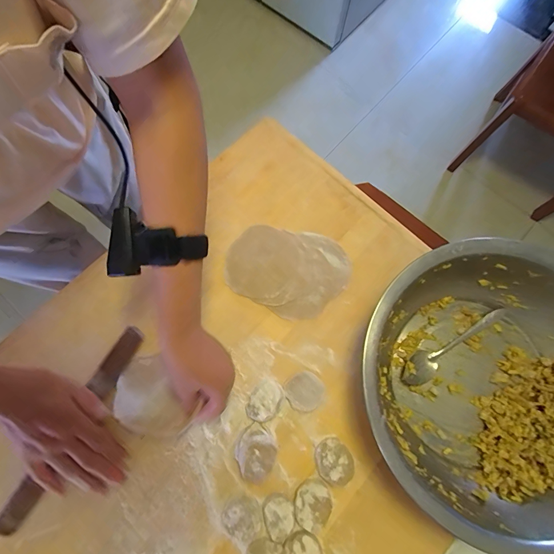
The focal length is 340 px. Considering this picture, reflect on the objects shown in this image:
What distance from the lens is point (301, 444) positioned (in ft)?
1.408

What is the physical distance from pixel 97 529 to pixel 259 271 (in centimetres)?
35.2

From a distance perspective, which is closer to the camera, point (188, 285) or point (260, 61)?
point (188, 285)

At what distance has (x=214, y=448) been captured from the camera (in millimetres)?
421

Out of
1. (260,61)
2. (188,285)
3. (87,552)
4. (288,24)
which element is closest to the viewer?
(188,285)

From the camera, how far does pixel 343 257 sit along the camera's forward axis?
0.487m

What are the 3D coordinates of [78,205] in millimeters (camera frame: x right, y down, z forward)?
(-407, -147, 682)

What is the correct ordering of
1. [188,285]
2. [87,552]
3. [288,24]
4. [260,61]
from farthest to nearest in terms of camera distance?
[260,61], [288,24], [87,552], [188,285]

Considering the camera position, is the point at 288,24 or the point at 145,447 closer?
the point at 145,447

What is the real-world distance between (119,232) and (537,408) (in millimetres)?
525

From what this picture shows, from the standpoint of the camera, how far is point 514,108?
3.294ft

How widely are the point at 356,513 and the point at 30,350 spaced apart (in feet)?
1.434

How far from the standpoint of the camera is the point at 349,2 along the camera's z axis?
1.144 metres

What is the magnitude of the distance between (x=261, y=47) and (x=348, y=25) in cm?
42.0

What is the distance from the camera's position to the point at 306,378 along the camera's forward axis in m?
0.441

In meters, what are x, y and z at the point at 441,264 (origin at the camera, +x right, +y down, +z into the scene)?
(0.194, -0.016, 0.415)

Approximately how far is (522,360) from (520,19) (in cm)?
149.9

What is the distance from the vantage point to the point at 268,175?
1.646 feet

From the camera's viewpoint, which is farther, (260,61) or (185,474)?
(260,61)

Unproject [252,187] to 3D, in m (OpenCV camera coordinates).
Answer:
(-0.037, -0.133, 0.499)

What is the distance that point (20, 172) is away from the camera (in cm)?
37.6

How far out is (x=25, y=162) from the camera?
37.2cm

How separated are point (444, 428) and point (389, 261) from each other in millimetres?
218
